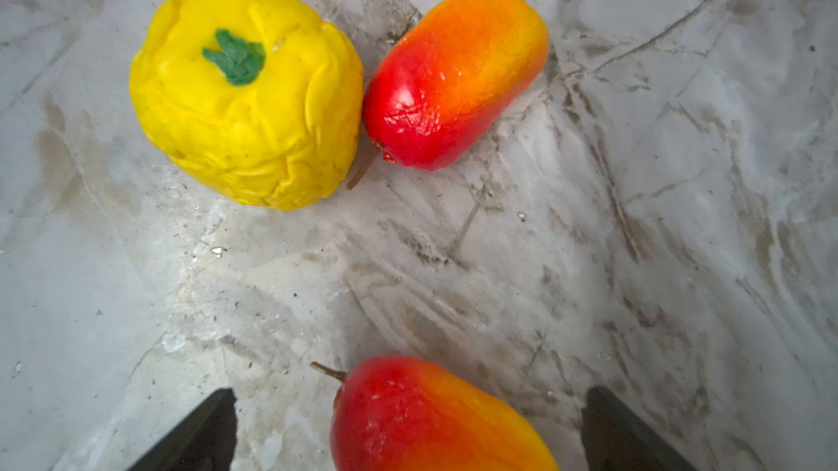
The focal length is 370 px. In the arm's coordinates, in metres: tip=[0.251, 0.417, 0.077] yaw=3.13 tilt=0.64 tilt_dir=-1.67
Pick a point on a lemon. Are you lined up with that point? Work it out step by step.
Lemon: at (245, 88)
Going straight down, the gripper lands at: (401, 375)
Offset right in the image ≈ -0.042 m
Offset up in the image ≈ 0.074 m
Image right, in the arm's axes = (cos(yaw), sin(yaw)) = (cos(3.13), sin(3.13)) = (-1.000, 0.012)
Image up, in the arm's axes = (-sin(yaw), cos(yaw)) = (-0.012, -1.000)
Move = offset right · image right + offset up · image up = -0.042 · (-1.000, 0.012) + 0.074 · (-0.012, -1.000) = (0.041, -0.075) m
Target = tip + move = (0.251, 0.417) + (0.041, -0.075) = (0.292, 0.342) m
Distance to move = √(0.041² + (-0.075)²) = 0.085 m
Lined up (within 0.02 m)? 0.085 ≥ 0.02, so no
